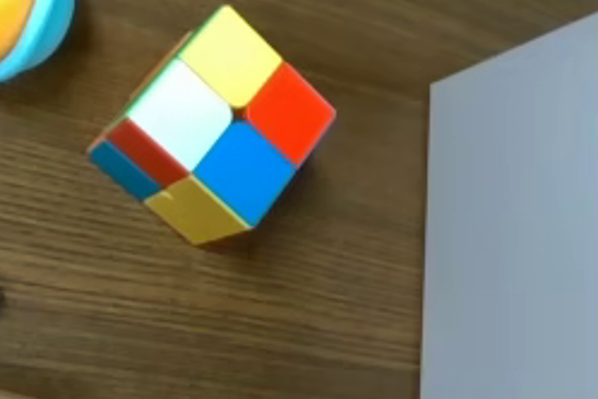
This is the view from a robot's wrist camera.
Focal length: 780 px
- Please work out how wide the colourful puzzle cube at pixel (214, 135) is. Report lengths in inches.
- 2.0in
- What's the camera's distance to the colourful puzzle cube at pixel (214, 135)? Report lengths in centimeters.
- 22.9cm
